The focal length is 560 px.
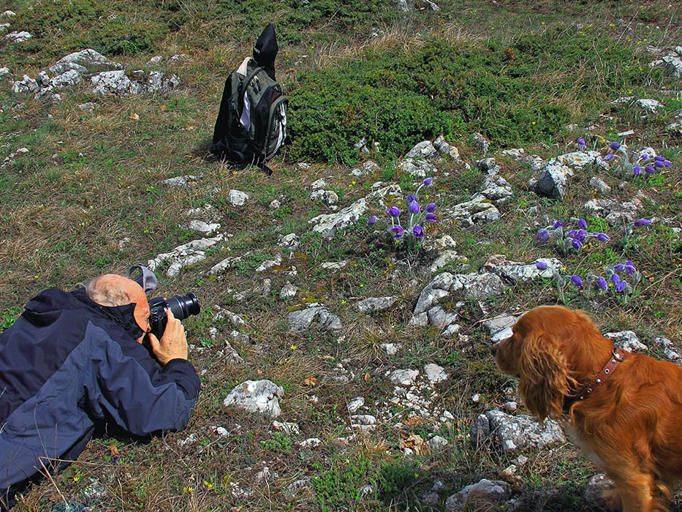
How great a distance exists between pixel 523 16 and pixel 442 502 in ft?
35.3

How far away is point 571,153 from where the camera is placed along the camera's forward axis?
5.89m

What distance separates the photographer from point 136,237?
232 inches

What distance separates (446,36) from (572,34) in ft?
6.44

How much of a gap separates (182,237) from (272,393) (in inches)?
107

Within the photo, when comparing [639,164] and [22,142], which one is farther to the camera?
[22,142]

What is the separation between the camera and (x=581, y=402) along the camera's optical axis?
8.05 ft

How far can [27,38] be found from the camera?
11018 millimetres

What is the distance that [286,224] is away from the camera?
18.7 ft

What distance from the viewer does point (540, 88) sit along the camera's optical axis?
7.58m

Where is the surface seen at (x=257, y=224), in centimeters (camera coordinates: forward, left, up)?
(600, 89, 34)

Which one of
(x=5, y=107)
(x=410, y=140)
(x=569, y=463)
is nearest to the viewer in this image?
(x=569, y=463)

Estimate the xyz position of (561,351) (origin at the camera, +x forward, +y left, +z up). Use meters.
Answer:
(2.42, -0.96, -0.41)

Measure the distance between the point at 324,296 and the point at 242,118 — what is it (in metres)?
3.28

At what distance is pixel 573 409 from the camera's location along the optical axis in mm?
2459

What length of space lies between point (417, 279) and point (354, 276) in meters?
0.54

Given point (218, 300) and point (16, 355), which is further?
point (218, 300)

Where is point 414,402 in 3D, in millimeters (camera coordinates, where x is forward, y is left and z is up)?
(3522, -460, -921)

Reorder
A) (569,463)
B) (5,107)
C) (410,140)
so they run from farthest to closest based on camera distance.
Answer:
(5,107) > (410,140) > (569,463)

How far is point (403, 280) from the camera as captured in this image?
4604 millimetres

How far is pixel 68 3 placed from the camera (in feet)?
39.9

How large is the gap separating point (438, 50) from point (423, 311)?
5.55 meters

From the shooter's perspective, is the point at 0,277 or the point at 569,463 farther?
the point at 0,277
